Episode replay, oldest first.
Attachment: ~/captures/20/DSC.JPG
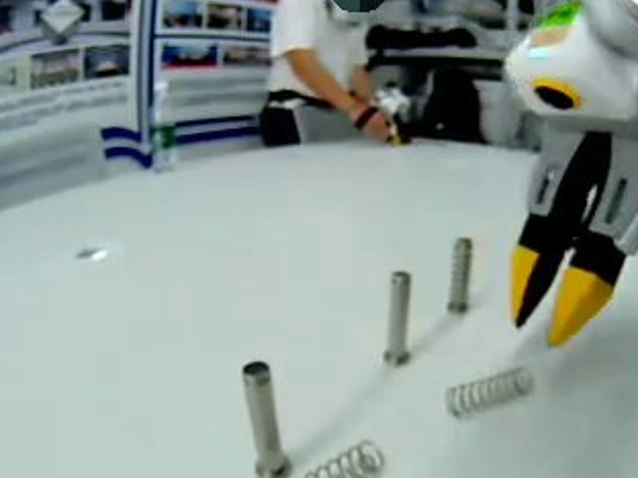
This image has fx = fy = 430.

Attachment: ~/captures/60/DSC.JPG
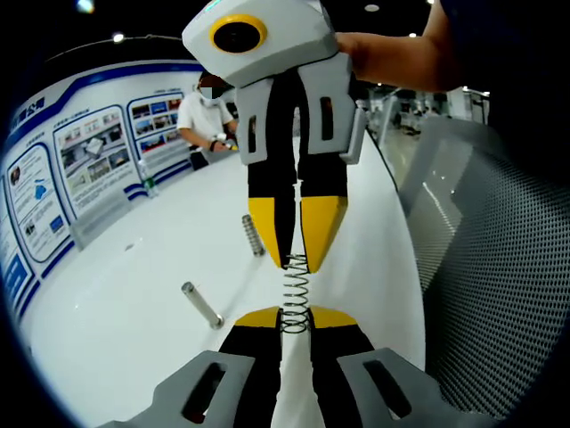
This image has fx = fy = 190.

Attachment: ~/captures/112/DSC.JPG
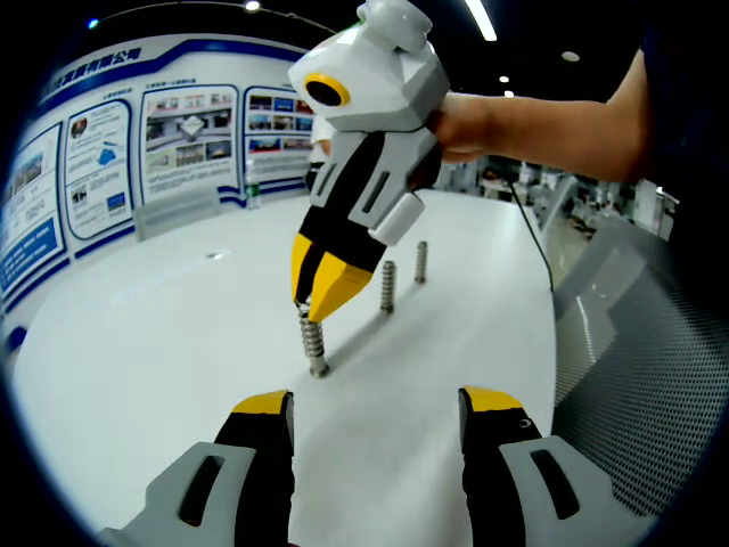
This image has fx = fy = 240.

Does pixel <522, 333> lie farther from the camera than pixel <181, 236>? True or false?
false
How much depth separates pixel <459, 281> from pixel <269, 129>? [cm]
About 155.0 cm.
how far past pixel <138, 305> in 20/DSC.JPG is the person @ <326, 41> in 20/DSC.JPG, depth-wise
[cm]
Around 115.8 cm, I think.
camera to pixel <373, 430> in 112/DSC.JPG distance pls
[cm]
I'd estimate 14.3 cm.
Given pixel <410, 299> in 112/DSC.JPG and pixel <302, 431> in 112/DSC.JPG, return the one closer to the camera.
Pixel <302, 431> in 112/DSC.JPG is nearer the lens.
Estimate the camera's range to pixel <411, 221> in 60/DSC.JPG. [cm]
I'd say 28.6 cm.
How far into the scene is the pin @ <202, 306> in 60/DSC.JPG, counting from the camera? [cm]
14.2 cm, roughly.
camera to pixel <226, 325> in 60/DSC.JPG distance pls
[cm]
The depth is 16.1 cm.
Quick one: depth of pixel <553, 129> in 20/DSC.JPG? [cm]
Somewhere near 23.6 cm.
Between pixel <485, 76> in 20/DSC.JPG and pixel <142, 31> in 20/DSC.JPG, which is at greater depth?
Pixel <485, 76> in 20/DSC.JPG, it's more distant.
